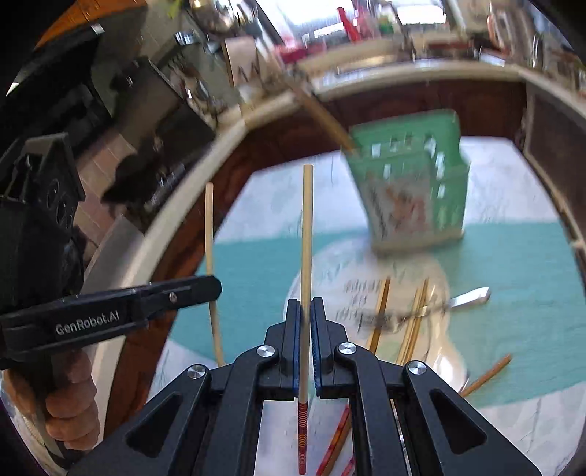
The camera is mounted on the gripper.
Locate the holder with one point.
(414, 182)
